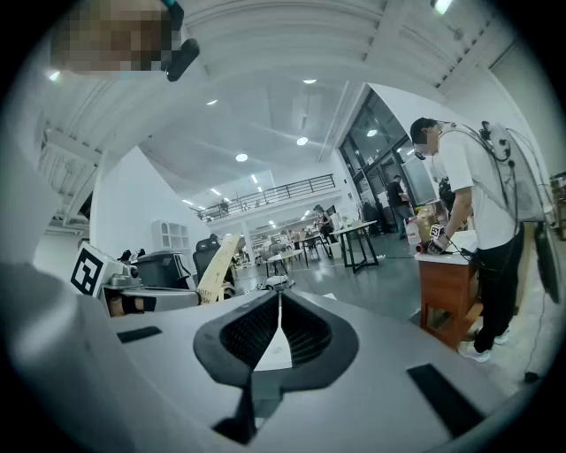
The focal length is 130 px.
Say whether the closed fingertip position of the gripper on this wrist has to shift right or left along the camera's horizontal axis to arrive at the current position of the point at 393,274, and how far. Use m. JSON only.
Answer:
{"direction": "right", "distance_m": 1.565}

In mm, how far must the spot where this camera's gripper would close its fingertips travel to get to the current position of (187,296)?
133

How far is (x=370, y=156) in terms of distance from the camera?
412.0cm

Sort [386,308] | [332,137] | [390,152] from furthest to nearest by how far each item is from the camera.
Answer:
1. [332,137]
2. [390,152]
3. [386,308]

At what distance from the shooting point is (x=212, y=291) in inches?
7.24

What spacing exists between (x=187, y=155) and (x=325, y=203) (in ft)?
22.774

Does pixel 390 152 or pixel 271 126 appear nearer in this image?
pixel 390 152

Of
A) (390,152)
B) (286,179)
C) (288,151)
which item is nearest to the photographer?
(390,152)

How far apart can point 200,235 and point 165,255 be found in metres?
3.051

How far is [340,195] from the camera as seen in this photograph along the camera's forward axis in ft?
21.771

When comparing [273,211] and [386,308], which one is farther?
[273,211]

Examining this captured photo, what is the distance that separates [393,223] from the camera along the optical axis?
393.9cm

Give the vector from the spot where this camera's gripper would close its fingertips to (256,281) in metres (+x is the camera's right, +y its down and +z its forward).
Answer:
(-0.629, 1.439, 3.201)

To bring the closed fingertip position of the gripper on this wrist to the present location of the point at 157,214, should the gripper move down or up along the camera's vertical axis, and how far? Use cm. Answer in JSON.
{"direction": "up", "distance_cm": 29.3}

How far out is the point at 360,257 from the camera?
9.305 feet

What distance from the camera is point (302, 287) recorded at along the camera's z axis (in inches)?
85.19

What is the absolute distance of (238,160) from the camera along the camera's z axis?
6.001 metres

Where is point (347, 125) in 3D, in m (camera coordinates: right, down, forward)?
(2.650, -4.010, 4.332)

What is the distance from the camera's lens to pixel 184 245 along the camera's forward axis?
3147 mm

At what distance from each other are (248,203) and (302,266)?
15.301ft

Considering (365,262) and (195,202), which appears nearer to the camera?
(365,262)

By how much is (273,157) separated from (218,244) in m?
6.014

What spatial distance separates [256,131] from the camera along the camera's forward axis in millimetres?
4832

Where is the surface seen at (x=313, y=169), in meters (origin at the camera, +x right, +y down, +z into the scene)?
(1.818, -3.123, 7.121)

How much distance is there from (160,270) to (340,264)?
316.7 cm

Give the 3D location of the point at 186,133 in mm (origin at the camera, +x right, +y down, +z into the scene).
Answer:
(-3594, -3465, 3830)

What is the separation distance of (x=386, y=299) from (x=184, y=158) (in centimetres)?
754.7
